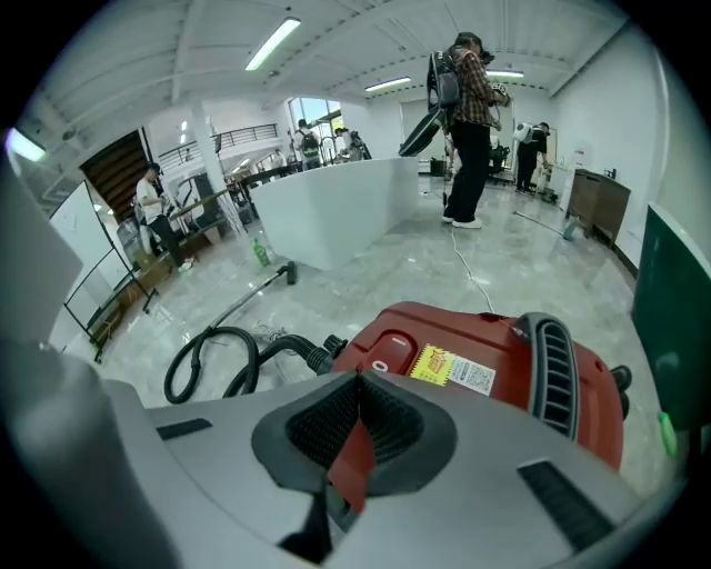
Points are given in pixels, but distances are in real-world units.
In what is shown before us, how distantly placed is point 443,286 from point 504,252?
2.039 feet

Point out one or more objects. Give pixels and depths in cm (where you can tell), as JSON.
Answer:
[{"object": "black hose", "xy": [252, 361], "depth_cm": 50.7}, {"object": "red vacuum cleaner", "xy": [489, 373]}, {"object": "white counter", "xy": [334, 207], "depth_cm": 85.9}]

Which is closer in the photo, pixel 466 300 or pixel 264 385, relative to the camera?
pixel 264 385

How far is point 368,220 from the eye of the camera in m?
1.12

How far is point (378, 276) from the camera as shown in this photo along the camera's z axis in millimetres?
913

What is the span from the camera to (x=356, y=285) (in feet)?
2.92

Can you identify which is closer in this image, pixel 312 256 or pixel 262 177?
pixel 312 256

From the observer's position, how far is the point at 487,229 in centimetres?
119.6

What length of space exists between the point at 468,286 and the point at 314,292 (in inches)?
31.21

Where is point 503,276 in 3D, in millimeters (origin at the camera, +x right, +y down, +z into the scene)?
(779, -70, 750)

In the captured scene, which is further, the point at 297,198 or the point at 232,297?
the point at 232,297

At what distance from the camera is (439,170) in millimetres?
4344

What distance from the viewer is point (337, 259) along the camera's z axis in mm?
1018

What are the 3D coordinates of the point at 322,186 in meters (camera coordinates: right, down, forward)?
(-0.185, -0.511, 0.750)

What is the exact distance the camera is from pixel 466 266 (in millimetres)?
860

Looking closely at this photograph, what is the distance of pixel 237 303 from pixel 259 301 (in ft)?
0.43

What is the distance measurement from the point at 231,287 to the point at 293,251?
23.48 inches

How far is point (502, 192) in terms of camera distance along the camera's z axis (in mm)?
2410
